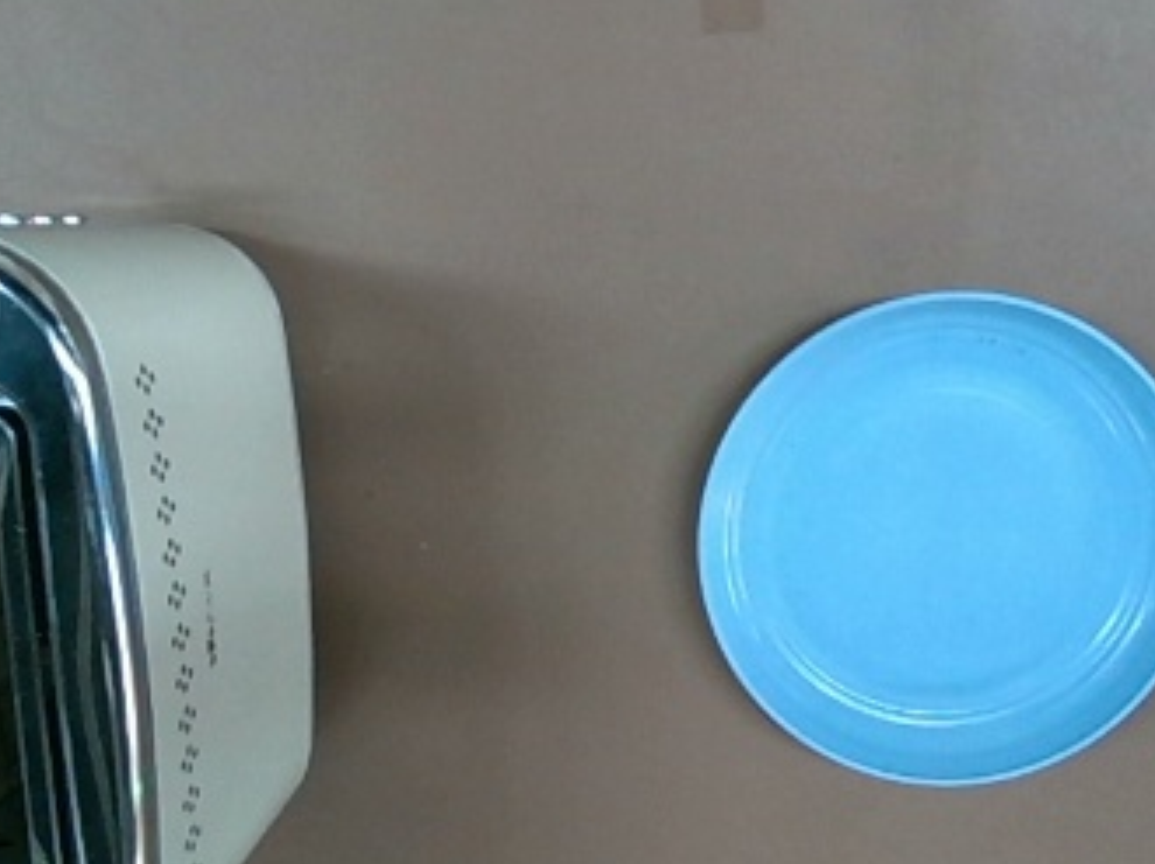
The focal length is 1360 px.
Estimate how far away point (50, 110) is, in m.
0.529
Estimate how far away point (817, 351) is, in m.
0.520
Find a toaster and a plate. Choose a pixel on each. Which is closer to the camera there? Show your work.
Toaster: pixel (29, 414), depth ≈ 36.5 cm
Plate: pixel (957, 501), depth ≈ 54.2 cm
Compare the depths: 36.5 < 54.2
Closer to the camera: toaster
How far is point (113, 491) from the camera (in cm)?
37.4
